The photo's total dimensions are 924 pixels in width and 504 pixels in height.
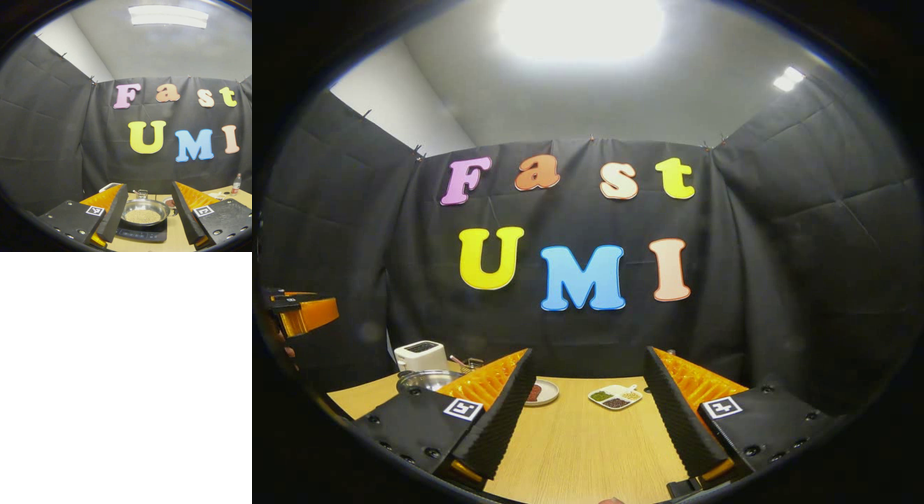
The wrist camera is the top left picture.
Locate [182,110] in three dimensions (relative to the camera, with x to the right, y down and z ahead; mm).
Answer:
(542, -174, 977)

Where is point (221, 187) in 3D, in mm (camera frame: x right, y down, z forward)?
(885, 705, 629)

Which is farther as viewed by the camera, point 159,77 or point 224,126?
point 159,77

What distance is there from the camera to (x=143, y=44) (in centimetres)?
168.0

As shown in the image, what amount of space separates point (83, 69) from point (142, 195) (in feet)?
6.845

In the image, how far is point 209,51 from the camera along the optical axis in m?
1.303

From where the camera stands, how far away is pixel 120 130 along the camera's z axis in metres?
1.087

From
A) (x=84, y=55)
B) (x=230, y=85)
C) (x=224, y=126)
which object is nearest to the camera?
(x=224, y=126)

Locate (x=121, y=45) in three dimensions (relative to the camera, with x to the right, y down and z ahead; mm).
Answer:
(-219, -1881, 1767)

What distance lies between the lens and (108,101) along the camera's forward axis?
4.061 ft

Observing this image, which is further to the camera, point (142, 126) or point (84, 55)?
point (84, 55)

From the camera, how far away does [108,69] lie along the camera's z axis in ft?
8.353

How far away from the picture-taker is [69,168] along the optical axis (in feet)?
2.912

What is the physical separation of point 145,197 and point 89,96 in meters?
1.387

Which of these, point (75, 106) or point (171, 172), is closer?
point (171, 172)

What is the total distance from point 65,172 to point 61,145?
0.920 feet

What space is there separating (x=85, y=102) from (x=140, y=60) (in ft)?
5.869

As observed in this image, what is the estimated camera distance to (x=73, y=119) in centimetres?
107.4

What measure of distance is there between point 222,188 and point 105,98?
1689 millimetres

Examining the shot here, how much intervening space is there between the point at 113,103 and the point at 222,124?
1.188 m

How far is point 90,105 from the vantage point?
1281mm

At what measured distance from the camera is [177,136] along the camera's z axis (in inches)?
36.07

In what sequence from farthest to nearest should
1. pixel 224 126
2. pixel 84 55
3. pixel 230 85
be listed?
pixel 84 55
pixel 230 85
pixel 224 126
